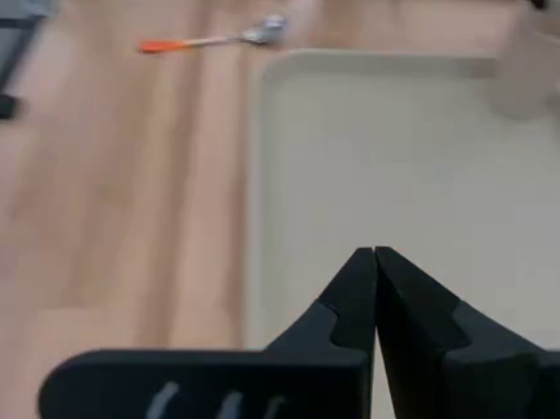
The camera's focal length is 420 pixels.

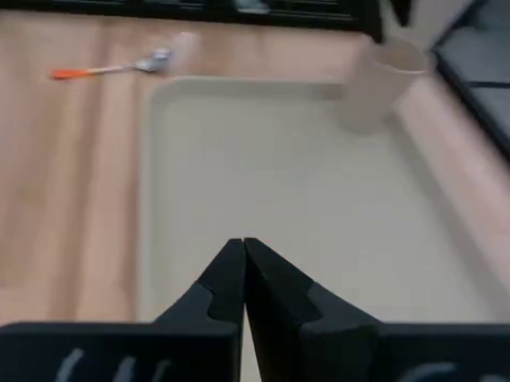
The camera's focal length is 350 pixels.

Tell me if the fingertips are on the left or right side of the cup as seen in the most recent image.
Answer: left
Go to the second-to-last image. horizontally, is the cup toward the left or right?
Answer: right
